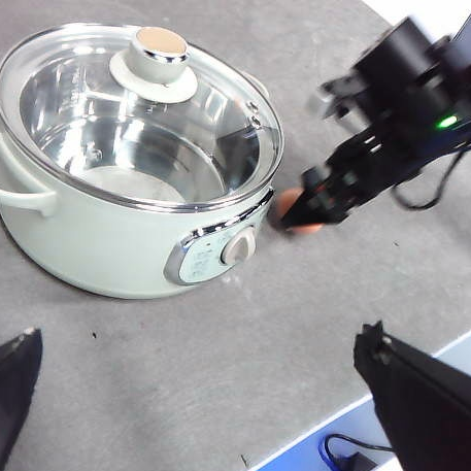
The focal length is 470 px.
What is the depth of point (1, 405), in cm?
10.8
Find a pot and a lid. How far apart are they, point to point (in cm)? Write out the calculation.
Pot: at (101, 241), depth ≈ 35.0 cm
Lid: at (71, 113), depth ≈ 45.0 cm
Difference across the image ≈ 13.4 cm
Depth difference = 45.0 - 35.0 = 10.0 cm
Total distance = √(difference across the image² + depth difference²) = √(13.4² + 10.0²) = 16.7 cm
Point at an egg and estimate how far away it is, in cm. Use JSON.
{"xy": [286, 202], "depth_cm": 53.0}
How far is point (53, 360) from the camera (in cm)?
37.9
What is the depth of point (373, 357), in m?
0.122
